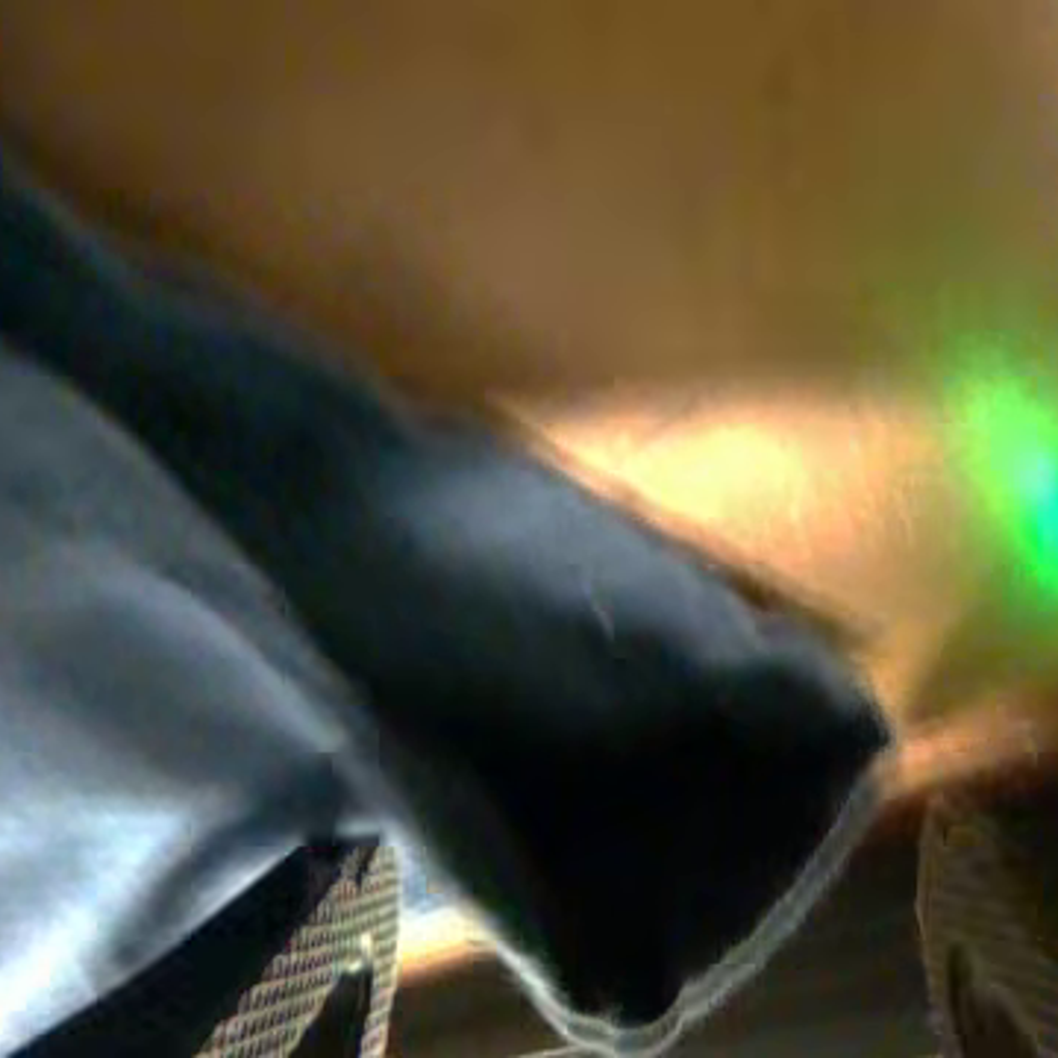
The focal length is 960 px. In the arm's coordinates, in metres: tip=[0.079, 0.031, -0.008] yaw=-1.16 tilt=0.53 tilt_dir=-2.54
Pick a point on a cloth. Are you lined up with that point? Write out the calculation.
Cloth: pixel (174, 618)
Where the gripper would land: (647, 842)
Offset right in the image ≈ -0.035 m
Offset up in the image ≈ 0.036 m
Image right, in the arm's axes = (cos(yaw), sin(yaw)) = (cos(-1.16), sin(-1.16)) = (0.399, -0.917)
Image up, in the arm's axes = (-sin(yaw), cos(yaw)) = (0.917, 0.399)
Move = offset right × image right + offset up × image up = -0.035 × (0.399, -0.917) + 0.036 × (0.917, 0.399) = (0.019, 0.046) m
New position = tip + move = (0.079, 0.031) + (0.019, 0.046) = (0.098, 0.077) m
Distance to move = √(0.019² + 0.046²) = 0.050 m
Lined up (within 0.02 m)? 0.050 ≥ 0.02, so no
